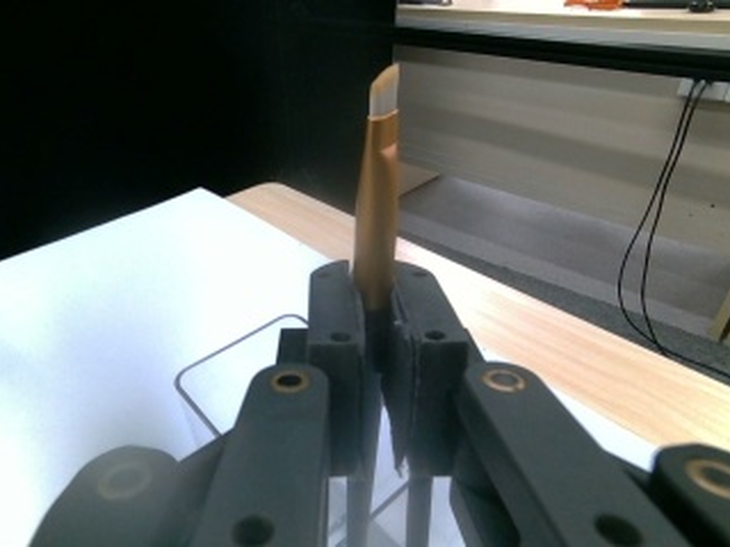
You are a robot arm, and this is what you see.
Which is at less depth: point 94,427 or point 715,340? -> point 94,427
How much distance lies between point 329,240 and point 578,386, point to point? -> 269 millimeters
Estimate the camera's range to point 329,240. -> 511 millimeters
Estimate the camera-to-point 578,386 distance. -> 344 millimeters
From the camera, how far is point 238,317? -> 374 millimeters
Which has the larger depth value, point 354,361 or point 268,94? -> point 268,94
